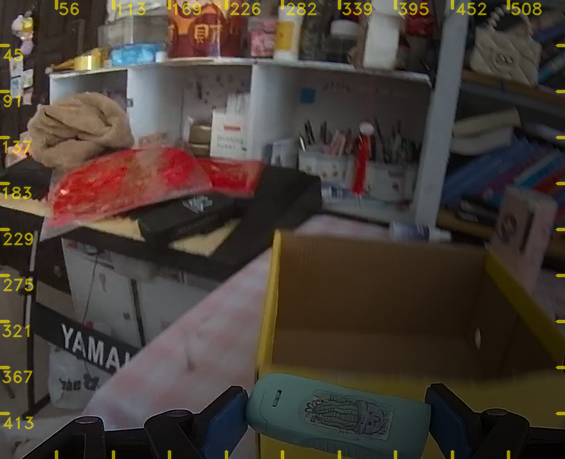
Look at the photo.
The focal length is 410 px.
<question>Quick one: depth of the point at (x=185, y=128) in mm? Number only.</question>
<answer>1201</answer>
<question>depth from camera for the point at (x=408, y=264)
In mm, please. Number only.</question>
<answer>423</answer>
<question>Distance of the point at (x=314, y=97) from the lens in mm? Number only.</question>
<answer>1086</answer>
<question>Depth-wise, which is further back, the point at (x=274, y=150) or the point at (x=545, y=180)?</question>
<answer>point at (x=274, y=150)</answer>
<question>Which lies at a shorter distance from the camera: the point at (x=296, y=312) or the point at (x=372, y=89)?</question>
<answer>point at (x=296, y=312)</answer>
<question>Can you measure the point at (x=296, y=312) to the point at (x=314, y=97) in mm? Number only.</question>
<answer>794</answer>
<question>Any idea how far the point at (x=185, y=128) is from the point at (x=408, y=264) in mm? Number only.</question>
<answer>951</answer>
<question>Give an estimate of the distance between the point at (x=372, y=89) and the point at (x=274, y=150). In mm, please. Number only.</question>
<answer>300</answer>
